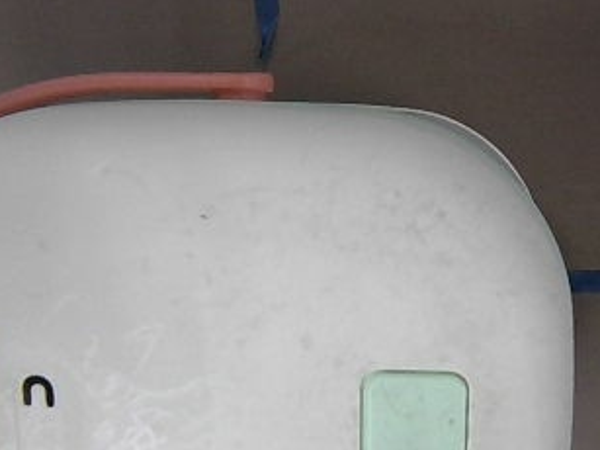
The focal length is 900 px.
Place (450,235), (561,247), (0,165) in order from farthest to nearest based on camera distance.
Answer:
1. (561,247)
2. (0,165)
3. (450,235)

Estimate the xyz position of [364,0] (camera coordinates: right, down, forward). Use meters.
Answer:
(0.026, -0.089, 0.369)

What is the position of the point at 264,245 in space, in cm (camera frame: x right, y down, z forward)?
(-0.8, 0.5, 20.4)

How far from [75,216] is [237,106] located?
0.044m

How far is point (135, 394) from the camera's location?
0.215 metres

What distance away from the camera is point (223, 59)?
0.391 m

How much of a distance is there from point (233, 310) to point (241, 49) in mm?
203

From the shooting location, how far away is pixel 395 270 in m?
0.199

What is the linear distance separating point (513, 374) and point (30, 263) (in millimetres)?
113

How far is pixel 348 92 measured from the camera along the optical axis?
1.229ft

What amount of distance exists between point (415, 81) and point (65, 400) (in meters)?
0.204

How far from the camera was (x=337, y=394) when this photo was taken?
0.672 feet

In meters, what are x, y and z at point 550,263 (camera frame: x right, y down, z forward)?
(0.058, 0.009, 0.205)

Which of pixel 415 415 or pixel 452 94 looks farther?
pixel 452 94

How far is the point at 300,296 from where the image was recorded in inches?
8.02

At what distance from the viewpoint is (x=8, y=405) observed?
0.737ft

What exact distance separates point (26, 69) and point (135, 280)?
0.754 feet

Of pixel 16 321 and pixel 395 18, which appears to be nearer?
pixel 16 321

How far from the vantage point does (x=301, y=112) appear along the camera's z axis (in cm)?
21.4

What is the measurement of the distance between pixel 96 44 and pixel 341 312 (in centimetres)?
24.1

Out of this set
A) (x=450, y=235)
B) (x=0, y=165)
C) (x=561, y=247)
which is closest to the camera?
(x=450, y=235)

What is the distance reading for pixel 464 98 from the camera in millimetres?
362

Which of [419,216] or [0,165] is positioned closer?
[419,216]
